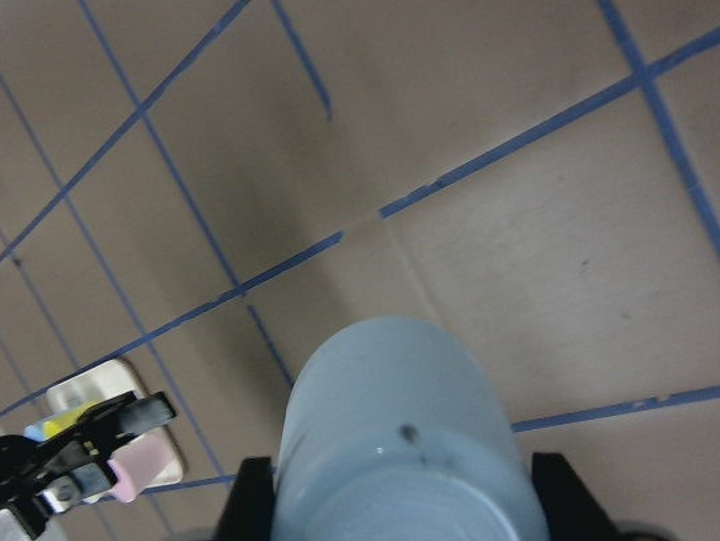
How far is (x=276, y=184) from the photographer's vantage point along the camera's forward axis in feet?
1.950

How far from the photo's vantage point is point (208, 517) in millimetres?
834

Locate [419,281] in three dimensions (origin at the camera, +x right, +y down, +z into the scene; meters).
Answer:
(0.053, 0.010, 0.553)

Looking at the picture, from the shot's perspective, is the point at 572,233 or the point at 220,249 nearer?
the point at 572,233

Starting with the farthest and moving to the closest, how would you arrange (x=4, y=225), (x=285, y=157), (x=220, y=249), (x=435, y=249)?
(x=4, y=225) → (x=220, y=249) → (x=285, y=157) → (x=435, y=249)

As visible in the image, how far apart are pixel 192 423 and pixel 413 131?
0.486m

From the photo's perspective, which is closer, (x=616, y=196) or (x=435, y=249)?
(x=616, y=196)

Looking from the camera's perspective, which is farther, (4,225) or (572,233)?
(4,225)

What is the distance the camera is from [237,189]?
62.0 cm

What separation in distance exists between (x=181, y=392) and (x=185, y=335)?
88mm

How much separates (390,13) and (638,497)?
44.4 centimetres

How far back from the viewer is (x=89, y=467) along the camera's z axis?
38.8cm

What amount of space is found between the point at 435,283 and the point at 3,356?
0.763m

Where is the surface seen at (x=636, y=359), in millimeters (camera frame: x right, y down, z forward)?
(214, 68, 481)

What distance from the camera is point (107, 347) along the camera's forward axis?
2.688 ft

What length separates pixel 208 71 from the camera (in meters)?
0.589

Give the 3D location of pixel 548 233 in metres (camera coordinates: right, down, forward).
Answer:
(0.147, -0.028, 0.482)

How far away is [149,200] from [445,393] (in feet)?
1.963

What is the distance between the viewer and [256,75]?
56.4cm

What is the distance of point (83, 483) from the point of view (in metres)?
0.390

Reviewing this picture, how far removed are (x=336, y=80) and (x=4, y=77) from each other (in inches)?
18.54

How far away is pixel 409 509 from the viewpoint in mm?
135

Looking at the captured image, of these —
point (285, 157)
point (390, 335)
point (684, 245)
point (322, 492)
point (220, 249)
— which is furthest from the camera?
point (220, 249)
